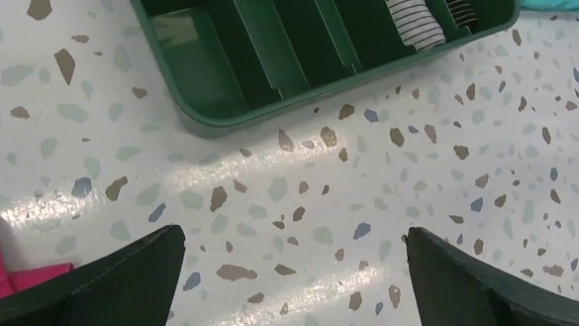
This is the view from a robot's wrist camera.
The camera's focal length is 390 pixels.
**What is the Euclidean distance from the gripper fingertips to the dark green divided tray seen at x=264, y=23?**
24.6 cm.

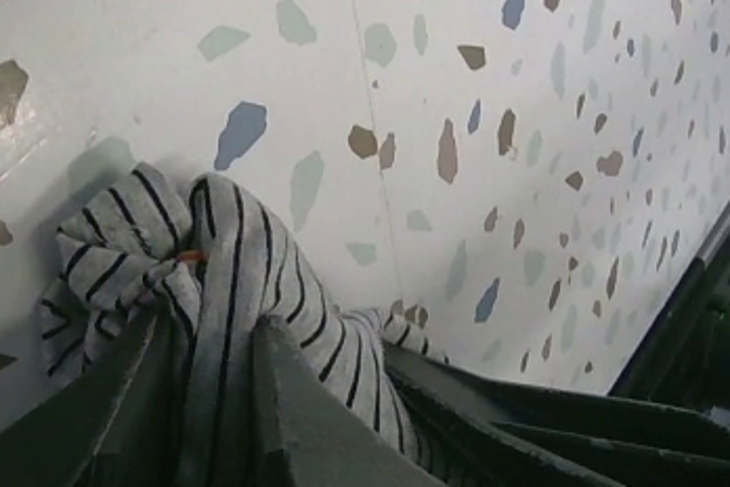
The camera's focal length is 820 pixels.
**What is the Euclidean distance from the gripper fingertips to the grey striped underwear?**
1.3 cm.

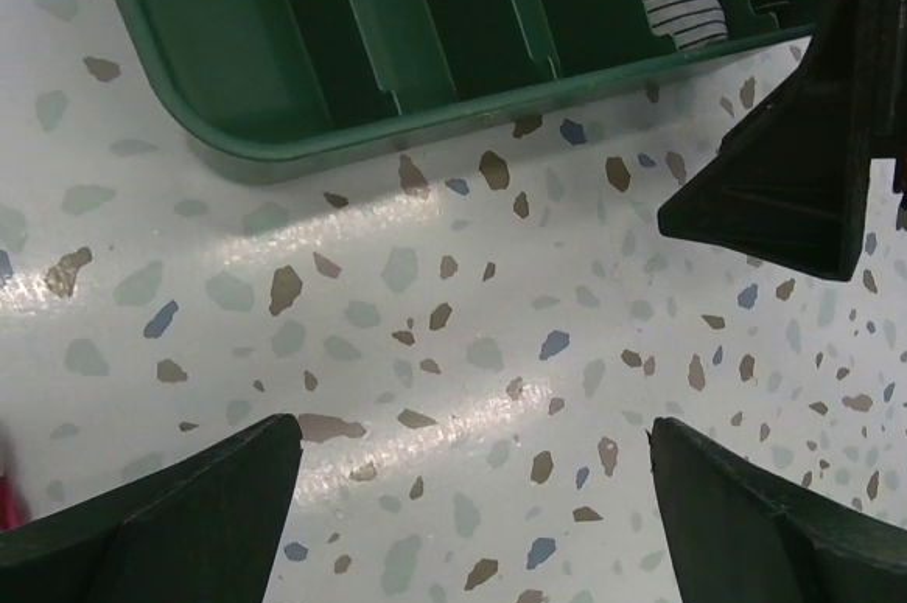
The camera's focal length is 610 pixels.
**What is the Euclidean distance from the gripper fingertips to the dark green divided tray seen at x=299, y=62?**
18.2 cm.

